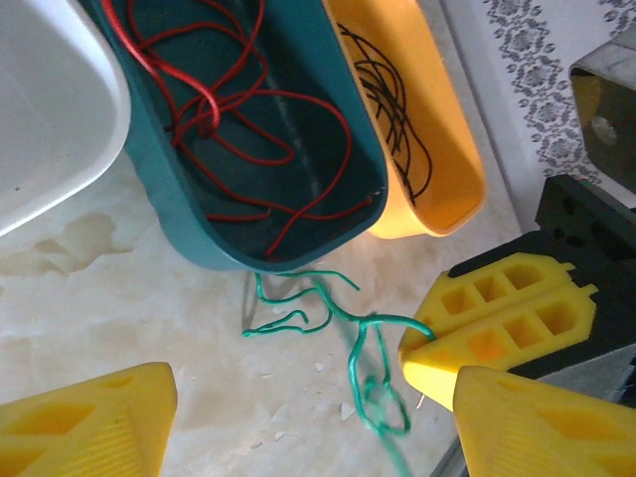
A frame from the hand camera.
Operator: If we want the gripper farther from the orange bin seen at (394, 25), do we nudge it right or left?
Robot: Left
Operator: gripper needs to line up with the teal tray seen at (299, 44) — move left or right?
Robot: Left
